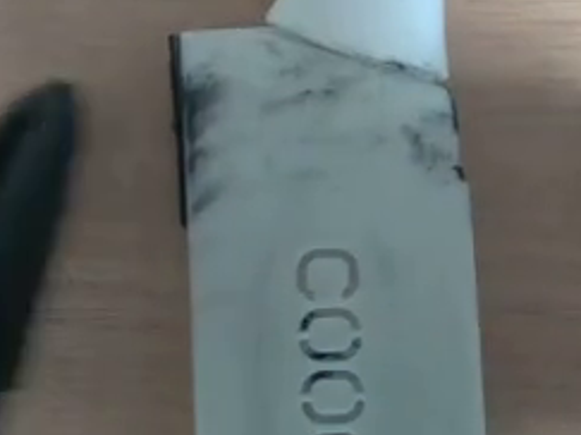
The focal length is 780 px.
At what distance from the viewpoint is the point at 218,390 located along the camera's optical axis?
117mm

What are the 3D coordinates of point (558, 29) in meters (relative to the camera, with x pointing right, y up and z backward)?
(0.048, 0.034, -0.136)

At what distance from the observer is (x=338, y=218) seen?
0.12 m

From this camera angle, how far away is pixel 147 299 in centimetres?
13.0

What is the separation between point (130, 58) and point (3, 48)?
2.2 centimetres

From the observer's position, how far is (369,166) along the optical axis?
0.387 ft

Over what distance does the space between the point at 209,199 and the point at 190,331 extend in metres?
0.02

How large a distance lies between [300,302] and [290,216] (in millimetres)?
13

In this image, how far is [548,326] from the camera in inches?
5.12

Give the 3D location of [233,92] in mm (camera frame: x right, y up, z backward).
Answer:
(-9, 19, -120)

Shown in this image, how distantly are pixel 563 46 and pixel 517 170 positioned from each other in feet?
0.08

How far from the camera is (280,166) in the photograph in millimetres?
118

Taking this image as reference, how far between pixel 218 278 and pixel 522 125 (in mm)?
59

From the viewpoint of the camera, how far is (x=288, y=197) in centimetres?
11.8

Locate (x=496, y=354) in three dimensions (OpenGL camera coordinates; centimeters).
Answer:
(3.4, -2.2, -12.9)

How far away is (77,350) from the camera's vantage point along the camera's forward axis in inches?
5.08

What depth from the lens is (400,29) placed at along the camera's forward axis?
0.12 metres
